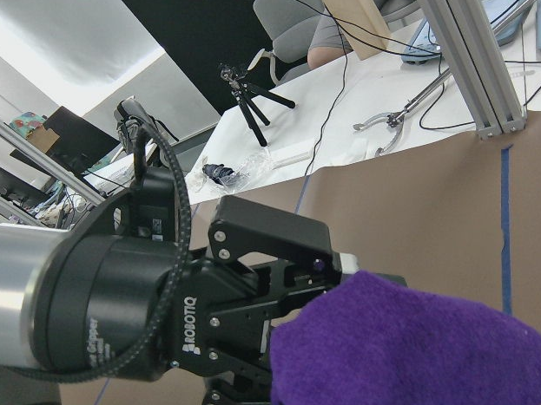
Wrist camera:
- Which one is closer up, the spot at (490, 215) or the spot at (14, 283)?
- the spot at (14, 283)
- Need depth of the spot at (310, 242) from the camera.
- 19.6 centimetres
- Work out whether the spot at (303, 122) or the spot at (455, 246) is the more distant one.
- the spot at (303, 122)
